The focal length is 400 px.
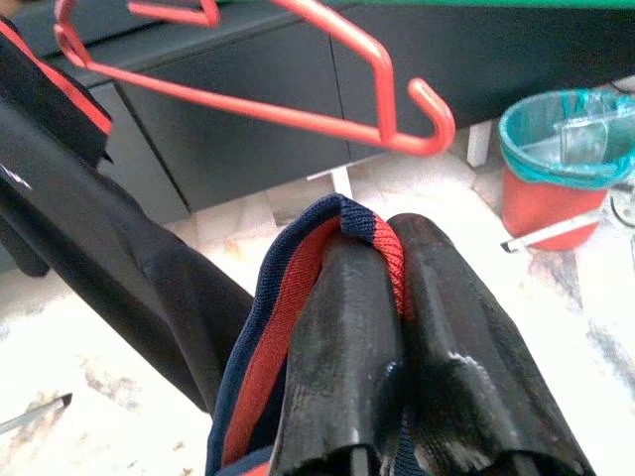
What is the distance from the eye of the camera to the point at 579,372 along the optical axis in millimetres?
730

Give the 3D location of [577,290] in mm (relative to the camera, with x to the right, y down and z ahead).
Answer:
(537, 119, 833)

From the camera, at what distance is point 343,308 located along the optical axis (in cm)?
6.0

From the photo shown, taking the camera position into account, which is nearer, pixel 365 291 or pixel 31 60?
pixel 365 291

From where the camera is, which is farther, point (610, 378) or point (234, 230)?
point (234, 230)

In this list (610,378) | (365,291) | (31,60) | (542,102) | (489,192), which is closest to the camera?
(365,291)

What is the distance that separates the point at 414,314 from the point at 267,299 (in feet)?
0.139

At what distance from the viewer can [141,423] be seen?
0.831 meters

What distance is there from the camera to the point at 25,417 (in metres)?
0.830

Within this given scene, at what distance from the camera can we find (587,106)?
2.728 ft

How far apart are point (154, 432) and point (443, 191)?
0.887 meters

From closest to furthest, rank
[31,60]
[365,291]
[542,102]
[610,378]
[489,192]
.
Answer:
[365,291]
[31,60]
[610,378]
[542,102]
[489,192]

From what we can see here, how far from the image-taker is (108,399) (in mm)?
885

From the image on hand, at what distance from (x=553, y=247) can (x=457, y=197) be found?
261 millimetres

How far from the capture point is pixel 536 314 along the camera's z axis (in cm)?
81.6

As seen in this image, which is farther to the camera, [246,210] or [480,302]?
[246,210]

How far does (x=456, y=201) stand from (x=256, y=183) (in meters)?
0.528

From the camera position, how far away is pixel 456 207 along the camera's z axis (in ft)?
3.415

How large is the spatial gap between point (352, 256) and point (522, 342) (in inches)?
1.18

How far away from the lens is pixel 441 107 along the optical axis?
0.167m

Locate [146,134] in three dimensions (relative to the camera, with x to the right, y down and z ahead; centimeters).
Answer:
(-31.4, -18.0, 73.8)

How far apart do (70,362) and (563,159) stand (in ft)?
3.804

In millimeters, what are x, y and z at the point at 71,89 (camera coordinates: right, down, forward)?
(-202, -117, 331)
